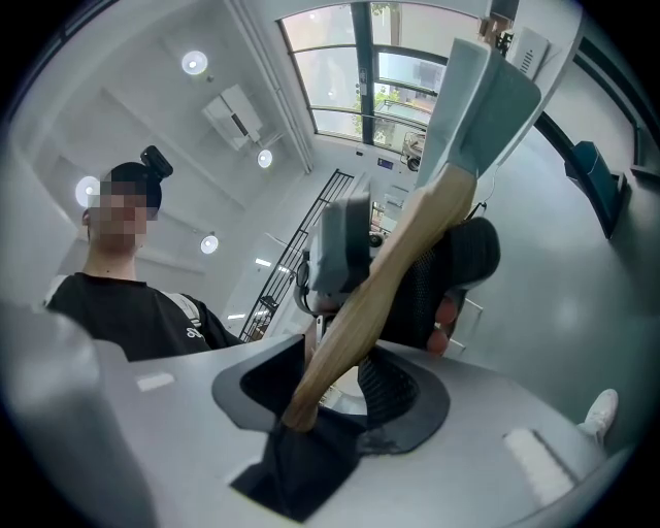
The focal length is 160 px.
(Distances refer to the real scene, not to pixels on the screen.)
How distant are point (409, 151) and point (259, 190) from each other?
5072 mm

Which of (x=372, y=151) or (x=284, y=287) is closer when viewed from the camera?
(x=372, y=151)

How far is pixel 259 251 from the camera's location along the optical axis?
602.3 centimetres

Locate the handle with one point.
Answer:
(382, 269)

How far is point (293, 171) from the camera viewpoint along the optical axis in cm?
551.8

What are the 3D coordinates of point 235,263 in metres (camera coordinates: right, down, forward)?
(-4.009, 0.115, 5.897)

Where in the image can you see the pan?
(481, 93)

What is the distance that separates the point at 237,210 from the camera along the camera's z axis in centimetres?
505.6

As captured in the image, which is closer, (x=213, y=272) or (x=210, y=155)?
(x=210, y=155)

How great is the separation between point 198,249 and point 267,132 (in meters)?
4.474

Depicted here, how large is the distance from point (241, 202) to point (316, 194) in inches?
105.82

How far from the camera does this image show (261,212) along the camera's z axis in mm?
5496

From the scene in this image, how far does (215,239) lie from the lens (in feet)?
11.677

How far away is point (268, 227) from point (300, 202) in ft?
4.890

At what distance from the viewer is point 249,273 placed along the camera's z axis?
6.476m

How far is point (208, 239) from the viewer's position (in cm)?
345.8

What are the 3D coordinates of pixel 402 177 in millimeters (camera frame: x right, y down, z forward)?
(2083, -2438, 4038)

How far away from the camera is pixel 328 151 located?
14.676 feet
